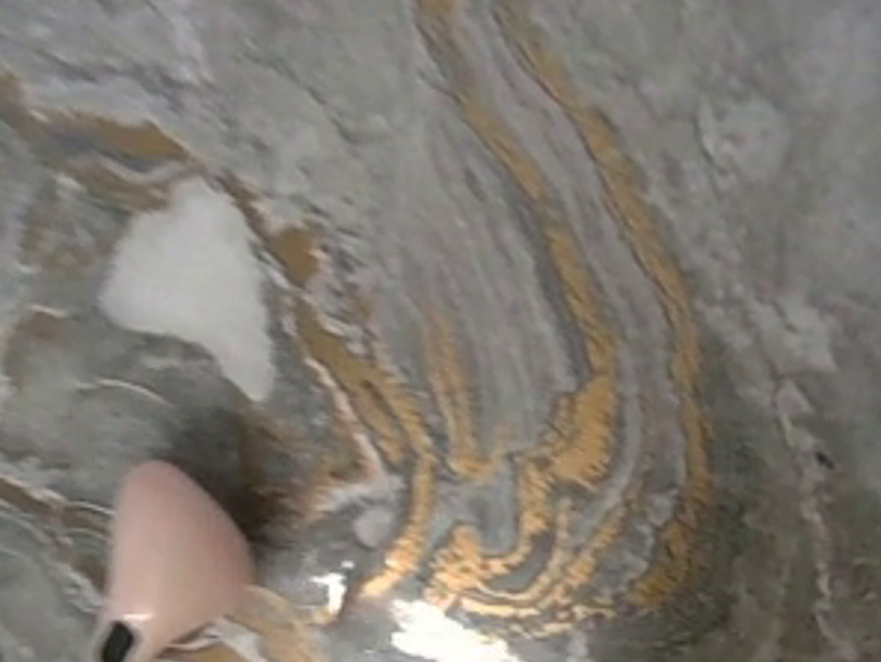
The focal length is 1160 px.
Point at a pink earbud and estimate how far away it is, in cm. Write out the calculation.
Pixel: (182, 565)
Edge pixels: (108, 587), (230, 608)
Apparent size = sqrt((230 - 108)^2 + (608 - 587)^2) = 124 px
Real size: about 1.2 cm
Depth = focal length * real size / apparent size = 1160 * 1.2 / 124 = 11.2 cm
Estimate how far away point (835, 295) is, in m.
0.087
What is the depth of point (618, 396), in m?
0.097
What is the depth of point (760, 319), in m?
0.090
